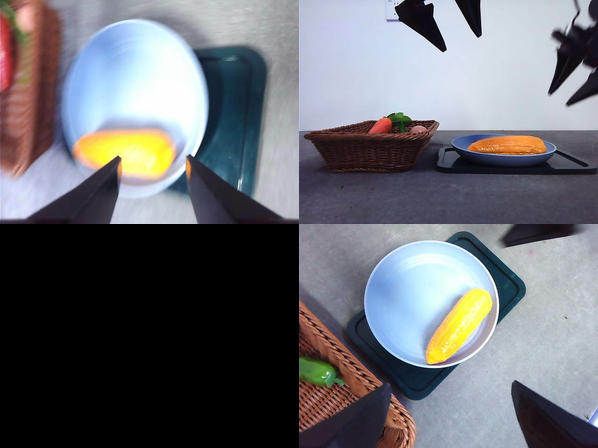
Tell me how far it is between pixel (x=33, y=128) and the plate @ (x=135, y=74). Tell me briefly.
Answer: Around 16.6 cm, point to point.
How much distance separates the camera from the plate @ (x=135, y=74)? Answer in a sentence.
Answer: I'd estimate 26.1 cm.
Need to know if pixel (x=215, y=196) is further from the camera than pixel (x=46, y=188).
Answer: no
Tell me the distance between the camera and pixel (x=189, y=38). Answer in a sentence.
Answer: The depth is 23.2 cm.
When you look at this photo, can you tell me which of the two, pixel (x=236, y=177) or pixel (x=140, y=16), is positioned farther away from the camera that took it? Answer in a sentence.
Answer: That would be pixel (x=140, y=16).
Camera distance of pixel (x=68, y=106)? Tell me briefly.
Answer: 29.0 cm or so.
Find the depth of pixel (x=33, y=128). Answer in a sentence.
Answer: The camera is 29.7 cm from pixel (x=33, y=128).
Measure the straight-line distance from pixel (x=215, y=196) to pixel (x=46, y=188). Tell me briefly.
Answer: About 35.6 cm apart.
